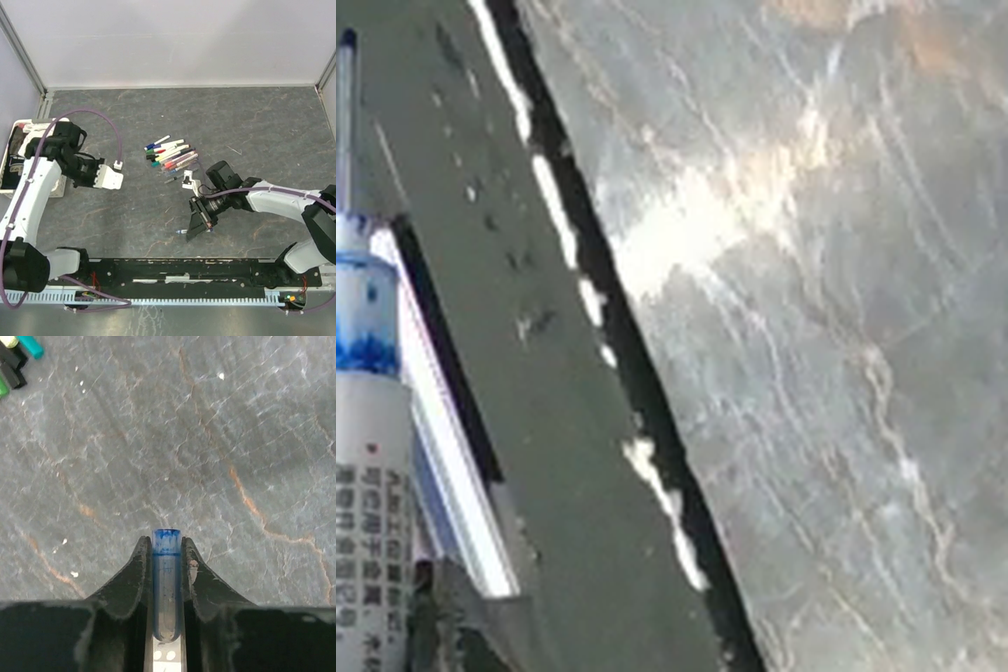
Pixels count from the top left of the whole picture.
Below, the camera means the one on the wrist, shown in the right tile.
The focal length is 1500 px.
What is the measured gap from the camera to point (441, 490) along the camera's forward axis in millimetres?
272

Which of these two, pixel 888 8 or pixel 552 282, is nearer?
pixel 888 8

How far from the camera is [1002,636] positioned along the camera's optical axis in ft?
0.611

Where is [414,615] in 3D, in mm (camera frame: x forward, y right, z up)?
(121, -21, -23)

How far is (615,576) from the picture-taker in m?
0.239

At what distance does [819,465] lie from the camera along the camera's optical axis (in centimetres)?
20.3

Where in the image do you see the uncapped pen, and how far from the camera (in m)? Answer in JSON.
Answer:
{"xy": [341, 586], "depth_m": 0.115}

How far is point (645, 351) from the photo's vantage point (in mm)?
224

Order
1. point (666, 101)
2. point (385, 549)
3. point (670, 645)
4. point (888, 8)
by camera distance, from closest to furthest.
point (385, 549), point (888, 8), point (666, 101), point (670, 645)

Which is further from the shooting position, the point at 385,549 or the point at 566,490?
the point at 566,490

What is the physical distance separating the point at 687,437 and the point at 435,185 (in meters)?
0.068

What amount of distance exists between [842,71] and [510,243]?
7.4cm

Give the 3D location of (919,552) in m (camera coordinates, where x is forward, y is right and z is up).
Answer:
(0.193, 0.029, -0.027)

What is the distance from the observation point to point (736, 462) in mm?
214

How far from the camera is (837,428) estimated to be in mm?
199

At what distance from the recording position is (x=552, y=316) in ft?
0.784

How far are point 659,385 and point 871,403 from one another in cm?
4.0

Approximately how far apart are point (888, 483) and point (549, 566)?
0.076 metres
